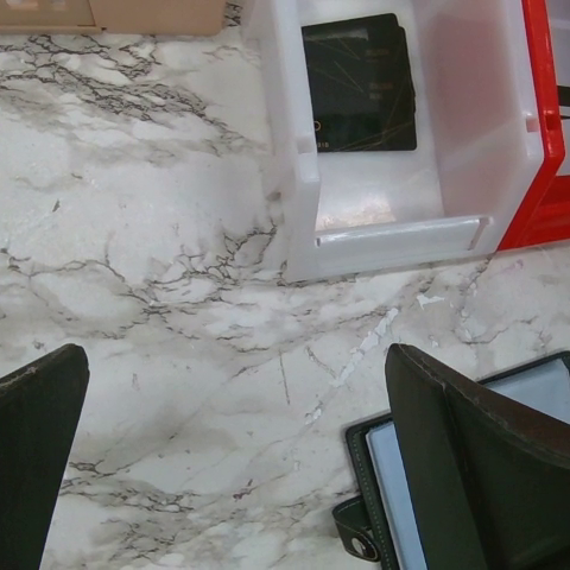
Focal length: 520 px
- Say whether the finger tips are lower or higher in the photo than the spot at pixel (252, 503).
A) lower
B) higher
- B) higher
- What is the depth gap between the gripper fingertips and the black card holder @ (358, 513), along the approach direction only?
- 1.0 centimetres
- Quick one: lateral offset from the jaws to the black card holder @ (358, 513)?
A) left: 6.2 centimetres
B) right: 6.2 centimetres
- B) right: 6.2 centimetres
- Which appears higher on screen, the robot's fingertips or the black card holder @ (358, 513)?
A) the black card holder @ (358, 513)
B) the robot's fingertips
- B) the robot's fingertips
